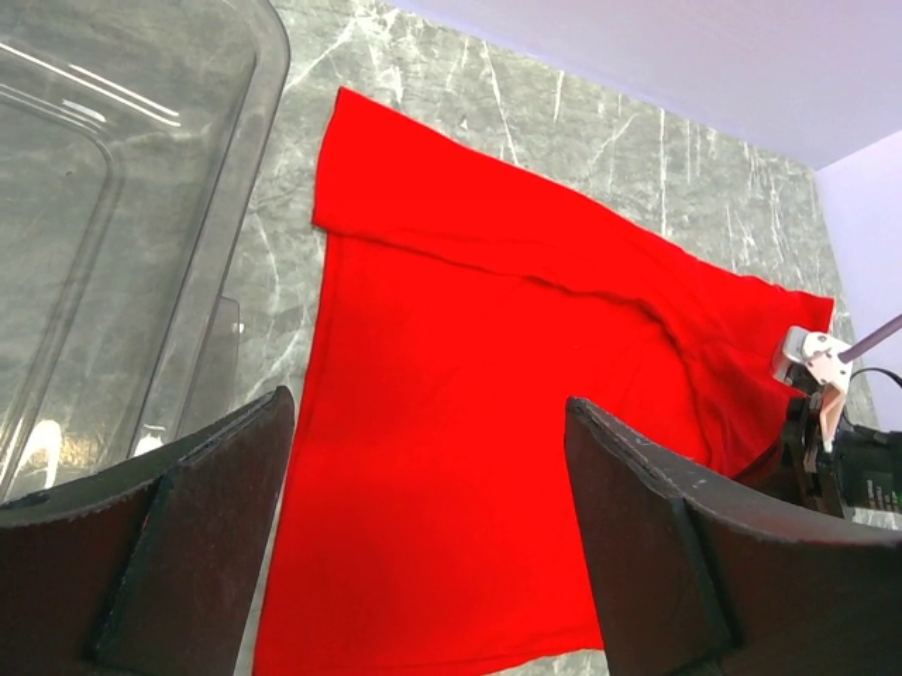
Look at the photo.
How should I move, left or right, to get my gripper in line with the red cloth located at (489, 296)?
right
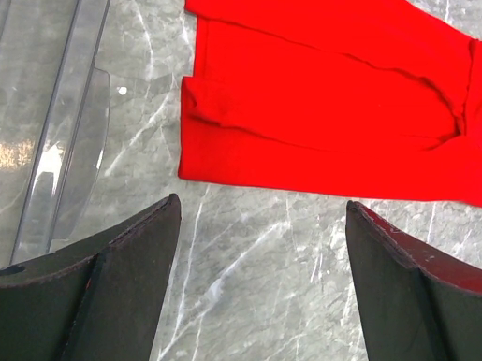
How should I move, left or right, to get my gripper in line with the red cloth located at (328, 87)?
right
